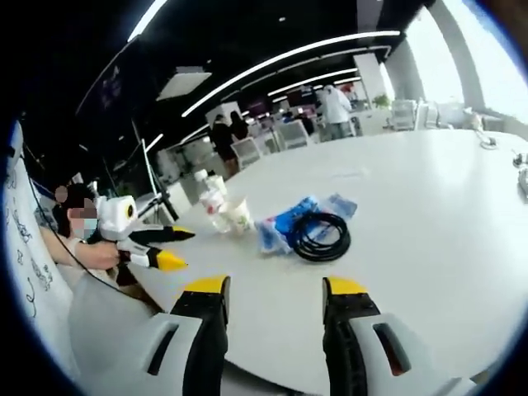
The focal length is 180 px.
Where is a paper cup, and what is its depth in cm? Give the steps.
Pixel: (233, 210)
Opposite edges: (225, 220), (248, 212)
Size in pixels = √((248 − 225)² + (220 − 212)²) = 24 px
Physical size ≈ 5.5 cm
Depth = focal length × physical size / size in pixels = 180 × 5.5 / 24 = 41.2 cm
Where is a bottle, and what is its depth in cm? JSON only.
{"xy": [211, 197], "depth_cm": 42.1}
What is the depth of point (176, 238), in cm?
30.3
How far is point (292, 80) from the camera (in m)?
4.449
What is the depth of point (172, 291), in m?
0.304
